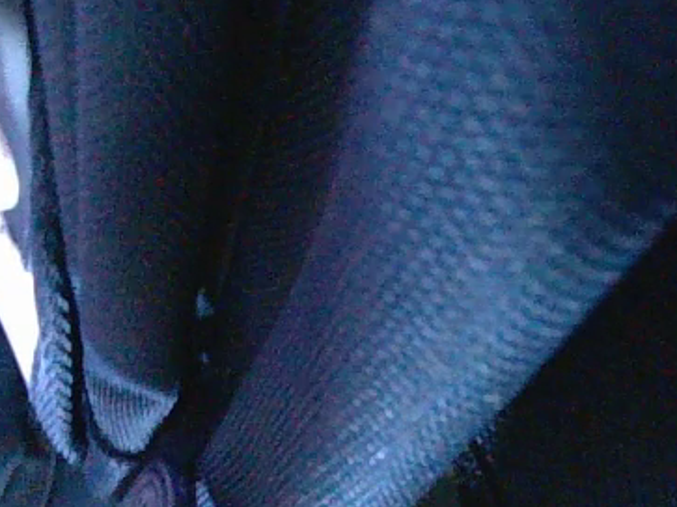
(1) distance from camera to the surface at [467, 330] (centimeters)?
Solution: 6.1
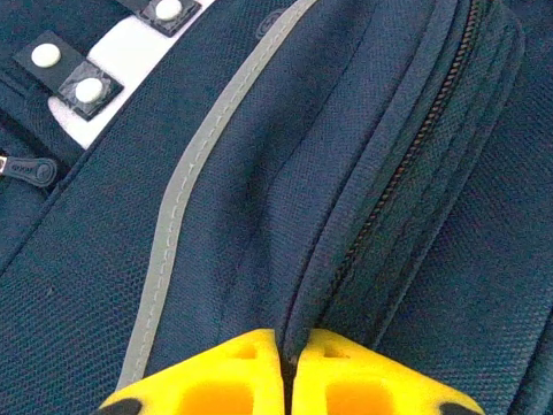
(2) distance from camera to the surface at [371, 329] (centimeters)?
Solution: 9.5
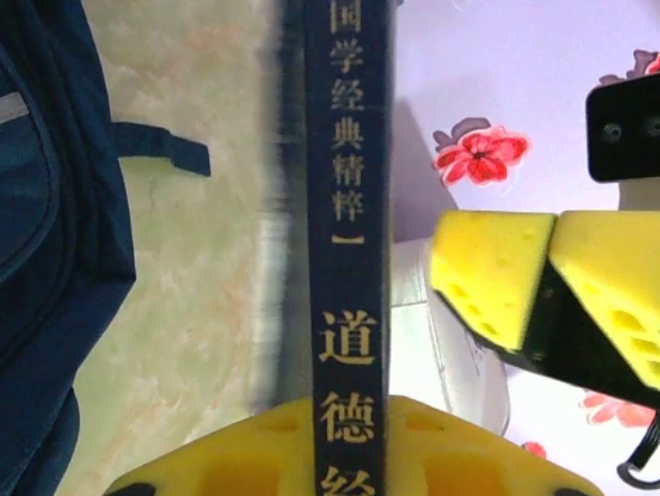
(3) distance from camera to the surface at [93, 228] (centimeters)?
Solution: 25.8
